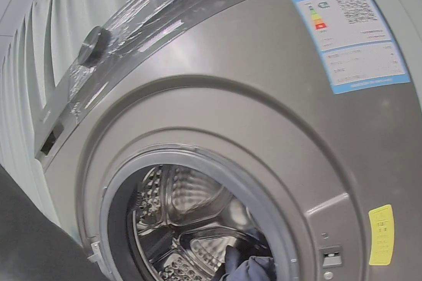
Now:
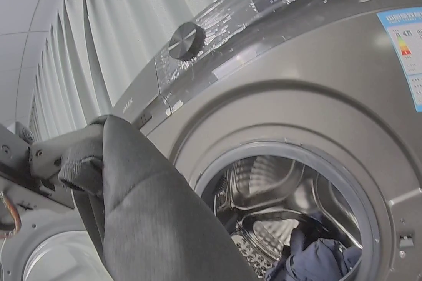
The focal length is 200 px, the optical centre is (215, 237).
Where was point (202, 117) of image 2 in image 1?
[106, 126]
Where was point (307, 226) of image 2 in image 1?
[244, 243]
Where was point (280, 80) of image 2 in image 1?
[174, 77]
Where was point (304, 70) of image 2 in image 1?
[199, 63]
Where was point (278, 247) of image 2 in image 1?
[217, 266]
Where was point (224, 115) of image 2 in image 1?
[125, 122]
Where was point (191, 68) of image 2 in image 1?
[94, 73]
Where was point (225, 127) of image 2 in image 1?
[126, 136]
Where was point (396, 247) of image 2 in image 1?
[320, 267]
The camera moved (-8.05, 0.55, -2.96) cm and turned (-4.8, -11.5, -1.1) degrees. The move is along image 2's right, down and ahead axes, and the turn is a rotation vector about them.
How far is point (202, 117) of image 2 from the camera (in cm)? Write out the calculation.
In image 1: (106, 126)
Lens distortion: too large to triangulate
Depth by eye ≈ 27.7 cm
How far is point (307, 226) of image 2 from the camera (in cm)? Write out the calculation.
In image 1: (244, 243)
Lens distortion: too large to triangulate
Depth by eye ≈ 54.4 cm
